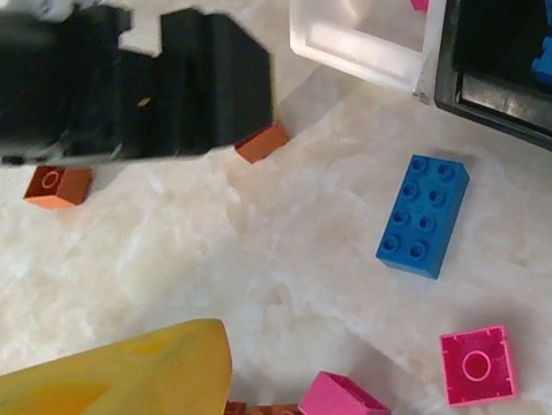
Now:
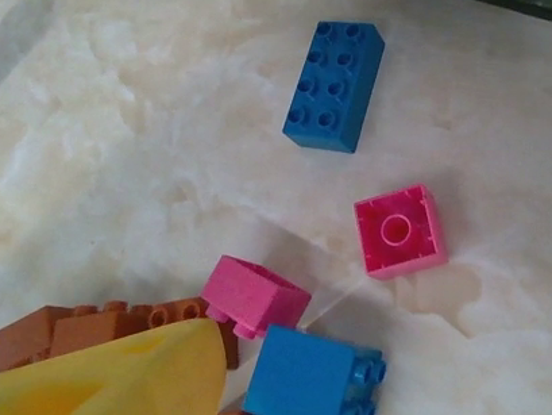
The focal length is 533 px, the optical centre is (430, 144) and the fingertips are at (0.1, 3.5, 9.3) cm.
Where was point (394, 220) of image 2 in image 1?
[475, 356]
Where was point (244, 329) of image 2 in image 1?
out of view
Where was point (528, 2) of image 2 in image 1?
out of view
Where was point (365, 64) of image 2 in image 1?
[452, 200]
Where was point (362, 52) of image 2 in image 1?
[451, 189]
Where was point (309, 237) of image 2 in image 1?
[392, 355]
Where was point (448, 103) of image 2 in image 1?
[525, 241]
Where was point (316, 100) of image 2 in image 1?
[408, 231]
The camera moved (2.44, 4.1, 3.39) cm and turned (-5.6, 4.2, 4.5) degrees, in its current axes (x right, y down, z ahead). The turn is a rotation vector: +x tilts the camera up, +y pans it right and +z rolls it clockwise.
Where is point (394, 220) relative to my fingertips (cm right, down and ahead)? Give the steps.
In image 1: (475, 356)
Lens distortion: small
Corrected for the turn = (475, 356) rotated by (5.6, -4.2, -4.5) degrees = (449, 295)
Shift in y = 295 − 220 = 75 px
Pixels from centre = 295 − 144 = 151 px
Depth = (focal length × move down − pixels from centre × move ahead) ÷ shift = (533 × 4.1 − 151 × 3.39) ÷ 75 = (2185.3 − 511.89) ÷ 75 = 1673.41 ÷ 75 = 22.3 cm
Right of the camera = (x − centre x) × depth ÷ focal length = (394 − 430) × 22.3 ÷ 533 = -1.5 cm
Down from the camera = (y − centre y) × depth ÷ focal length = (220 − 144) × 22.3 ÷ 533 = 3.2 cm
From the fingertips = (right, down, depth) − fingertips = (-1.5, 3.2, 22.3) − (0.1, 3.5, 9.3) = (-1.6, -0.3, 13.0) cm
Between the fingers? no
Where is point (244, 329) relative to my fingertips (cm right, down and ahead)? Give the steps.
In image 1: out of view, so can't triangulate
Depth ≈ 21.4 cm
Right of the camera = (x − centre x) × depth ÷ focal length = (244 − 430) × 21.4 ÷ 533 = -7.5 cm
Down from the camera = (y − centre y) × depth ÷ focal length = (329 − 144) × 21.4 ÷ 533 = 7.4 cm
From the fingertips = (right, down, depth) − fingertips = (-7.5, 7.4, 21.4) − (0.1, 3.5, 9.3) = (-7.6, 3.9, 12.1) cm
Between the fingers? no
